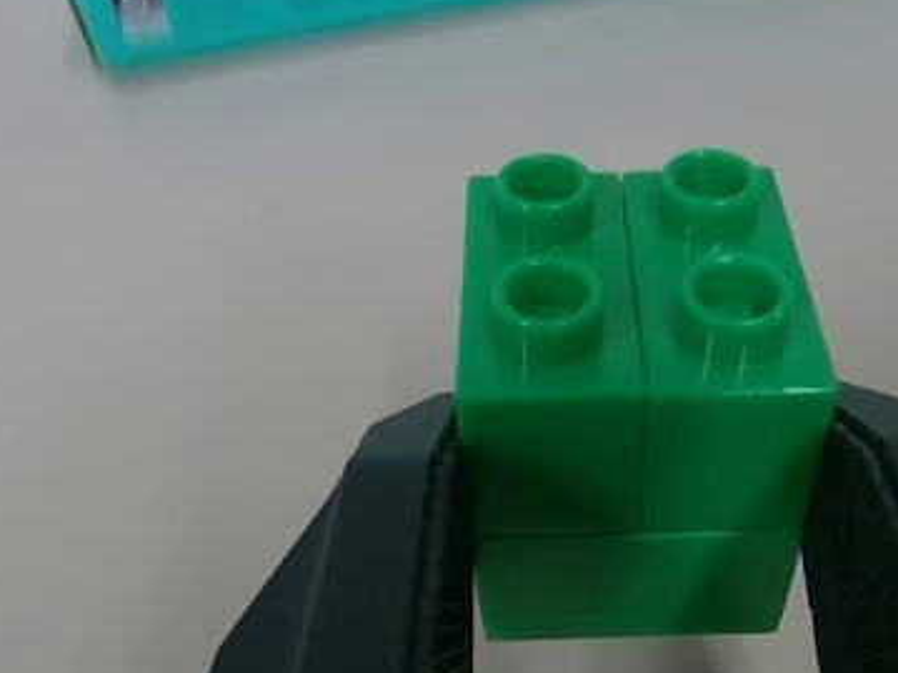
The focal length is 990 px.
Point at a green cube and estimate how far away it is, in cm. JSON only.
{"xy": [651, 394], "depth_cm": 8.2}
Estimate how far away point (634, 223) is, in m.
0.10
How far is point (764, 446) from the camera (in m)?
0.09
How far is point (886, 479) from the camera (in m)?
0.08
